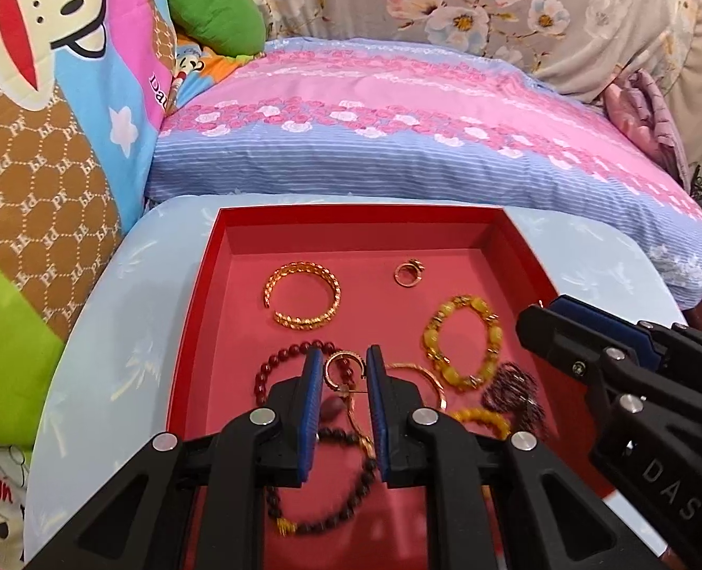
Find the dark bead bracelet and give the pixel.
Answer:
(322, 487)

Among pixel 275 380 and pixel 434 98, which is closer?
pixel 275 380

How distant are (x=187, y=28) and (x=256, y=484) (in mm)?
829

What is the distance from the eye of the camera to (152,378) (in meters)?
0.186

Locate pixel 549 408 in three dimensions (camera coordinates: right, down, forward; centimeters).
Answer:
(14.1, 8.9, 18.7)

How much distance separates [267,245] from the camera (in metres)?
0.261

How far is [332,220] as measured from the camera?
250 mm

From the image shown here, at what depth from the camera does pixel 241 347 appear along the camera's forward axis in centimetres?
21.0

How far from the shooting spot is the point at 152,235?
277 mm

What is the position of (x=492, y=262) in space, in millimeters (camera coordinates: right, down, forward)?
(129, -20, 275)

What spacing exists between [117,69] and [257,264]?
0.962 feet

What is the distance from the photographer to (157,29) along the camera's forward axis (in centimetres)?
33.3

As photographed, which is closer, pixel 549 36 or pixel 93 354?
pixel 93 354

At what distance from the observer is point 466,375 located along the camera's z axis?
8.11 inches

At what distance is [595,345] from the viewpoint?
0.086 m

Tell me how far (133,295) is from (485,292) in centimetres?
29.7

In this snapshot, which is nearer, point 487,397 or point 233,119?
point 487,397

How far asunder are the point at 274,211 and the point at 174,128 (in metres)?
0.275
